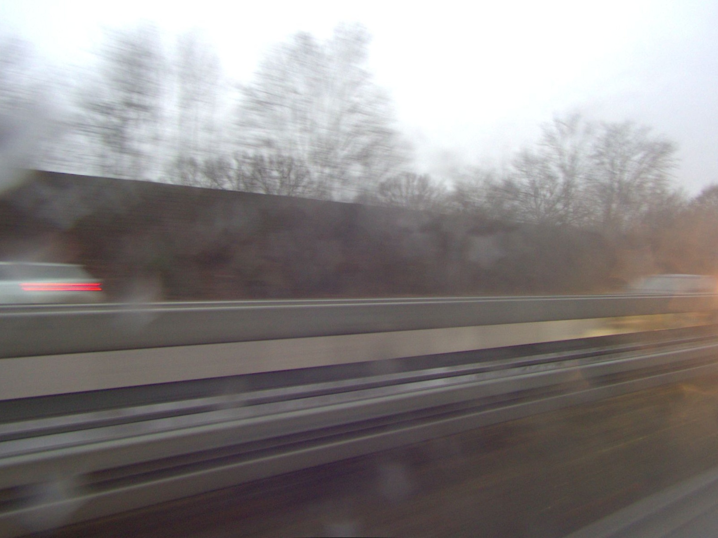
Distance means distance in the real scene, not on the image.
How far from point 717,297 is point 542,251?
28.7 m

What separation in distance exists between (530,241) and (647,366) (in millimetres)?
30193

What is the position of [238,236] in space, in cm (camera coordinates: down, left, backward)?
(-141, 553, -2006)

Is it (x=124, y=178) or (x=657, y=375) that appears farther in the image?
(x=124, y=178)

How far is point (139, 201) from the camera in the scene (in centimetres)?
2024

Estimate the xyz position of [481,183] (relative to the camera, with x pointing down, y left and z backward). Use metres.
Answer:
(-5.84, -8.62, -31.54)

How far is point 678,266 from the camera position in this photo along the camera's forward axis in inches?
1773

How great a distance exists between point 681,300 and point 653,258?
1704 inches

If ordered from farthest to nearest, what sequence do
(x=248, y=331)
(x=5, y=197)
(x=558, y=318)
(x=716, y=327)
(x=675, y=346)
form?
(x=5, y=197) → (x=716, y=327) → (x=675, y=346) → (x=558, y=318) → (x=248, y=331)

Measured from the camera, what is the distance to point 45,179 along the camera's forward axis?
63.3ft

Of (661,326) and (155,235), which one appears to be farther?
(155,235)

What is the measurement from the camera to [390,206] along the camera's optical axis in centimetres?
2542

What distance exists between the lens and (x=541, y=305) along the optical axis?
372cm

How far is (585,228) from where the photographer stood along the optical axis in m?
42.6

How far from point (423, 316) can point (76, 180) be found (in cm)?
2220

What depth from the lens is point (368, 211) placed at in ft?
84.7

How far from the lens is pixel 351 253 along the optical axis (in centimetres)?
2297

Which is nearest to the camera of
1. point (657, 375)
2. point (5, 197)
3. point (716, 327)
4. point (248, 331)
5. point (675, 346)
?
point (248, 331)

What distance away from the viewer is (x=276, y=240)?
2458 centimetres

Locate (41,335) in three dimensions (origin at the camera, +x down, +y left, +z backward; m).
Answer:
(1.61, 8.05, -10.98)

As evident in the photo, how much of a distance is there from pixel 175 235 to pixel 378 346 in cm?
2059

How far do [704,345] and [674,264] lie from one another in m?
49.4

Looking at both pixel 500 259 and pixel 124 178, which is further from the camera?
pixel 500 259
